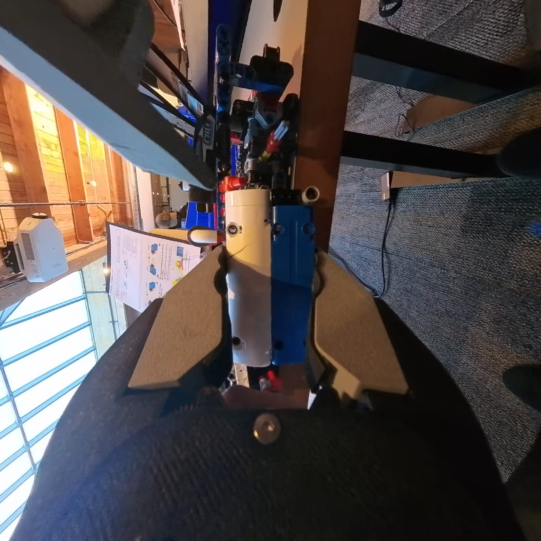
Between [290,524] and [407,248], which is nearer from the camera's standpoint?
[290,524]

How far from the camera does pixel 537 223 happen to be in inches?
20.62

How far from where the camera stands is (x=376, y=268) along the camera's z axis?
1.027 m

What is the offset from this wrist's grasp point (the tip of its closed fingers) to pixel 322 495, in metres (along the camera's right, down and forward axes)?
(0.010, 0.056, -0.111)

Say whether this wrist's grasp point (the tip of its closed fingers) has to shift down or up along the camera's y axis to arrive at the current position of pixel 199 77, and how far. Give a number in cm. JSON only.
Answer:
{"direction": "up", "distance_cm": 36.3}

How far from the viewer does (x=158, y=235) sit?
74.3 centimetres

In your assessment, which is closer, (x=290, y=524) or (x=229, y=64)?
(x=290, y=524)

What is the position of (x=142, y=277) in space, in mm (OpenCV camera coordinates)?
(-444, 25, 791)

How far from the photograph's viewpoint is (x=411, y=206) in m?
0.846

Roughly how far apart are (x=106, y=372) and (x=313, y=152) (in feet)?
0.495

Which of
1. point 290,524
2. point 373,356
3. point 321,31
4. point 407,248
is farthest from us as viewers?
point 407,248

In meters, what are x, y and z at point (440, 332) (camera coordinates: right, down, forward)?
(0.561, 0.204, 0.749)

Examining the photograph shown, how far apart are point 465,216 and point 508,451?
0.630 meters

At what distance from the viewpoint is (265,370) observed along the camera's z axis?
17.4 cm

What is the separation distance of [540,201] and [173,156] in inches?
31.36

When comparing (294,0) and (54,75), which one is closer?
(54,75)

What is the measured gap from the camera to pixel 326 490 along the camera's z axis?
1.63 inches

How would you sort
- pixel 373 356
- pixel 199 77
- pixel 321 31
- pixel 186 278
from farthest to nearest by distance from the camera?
pixel 199 77
pixel 321 31
pixel 186 278
pixel 373 356

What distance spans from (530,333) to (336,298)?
0.755 meters

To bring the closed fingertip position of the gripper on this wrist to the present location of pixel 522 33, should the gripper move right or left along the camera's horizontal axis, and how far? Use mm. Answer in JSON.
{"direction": "right", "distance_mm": 602}

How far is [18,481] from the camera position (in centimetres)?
470.8

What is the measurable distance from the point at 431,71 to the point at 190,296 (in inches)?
27.74

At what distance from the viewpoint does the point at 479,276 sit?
25.15 inches

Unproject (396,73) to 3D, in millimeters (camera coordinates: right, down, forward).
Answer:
(276, -431, 497)

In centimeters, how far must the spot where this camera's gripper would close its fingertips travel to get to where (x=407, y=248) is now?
88.9

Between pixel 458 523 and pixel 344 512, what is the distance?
1.9 cm

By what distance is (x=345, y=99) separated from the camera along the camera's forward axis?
5.52 inches
